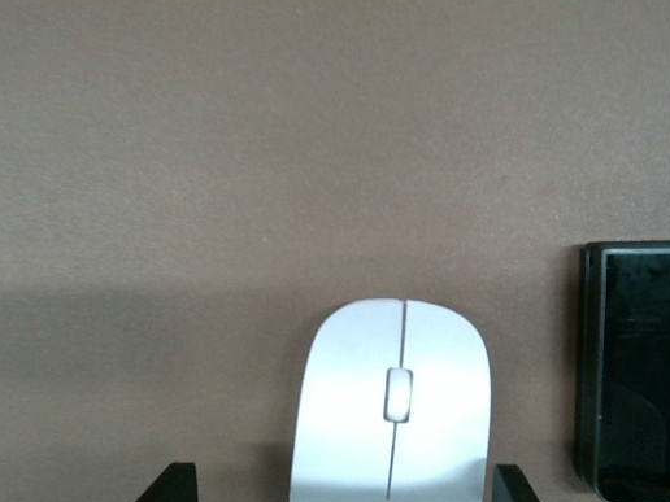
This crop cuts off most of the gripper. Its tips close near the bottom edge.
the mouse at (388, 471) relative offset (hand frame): 14 millimeters to the right, 17 millimeters up and 21 millimeters back
